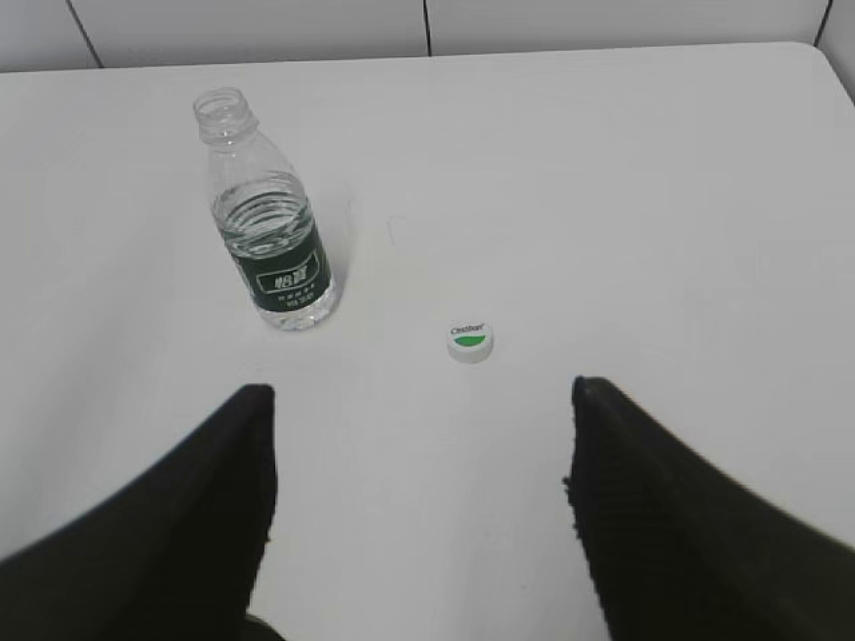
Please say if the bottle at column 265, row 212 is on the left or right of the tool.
left
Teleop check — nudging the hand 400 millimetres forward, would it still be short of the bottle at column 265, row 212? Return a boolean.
False
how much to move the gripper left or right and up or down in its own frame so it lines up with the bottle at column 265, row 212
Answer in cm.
left by 9.0 and down by 4.4
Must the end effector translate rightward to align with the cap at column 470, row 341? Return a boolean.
True
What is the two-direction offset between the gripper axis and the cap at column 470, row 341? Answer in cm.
right by 3.6 and down by 13.3
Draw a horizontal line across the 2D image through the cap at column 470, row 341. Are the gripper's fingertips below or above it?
Below
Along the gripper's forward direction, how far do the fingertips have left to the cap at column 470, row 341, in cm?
28.1
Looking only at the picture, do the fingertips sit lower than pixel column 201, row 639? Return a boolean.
False
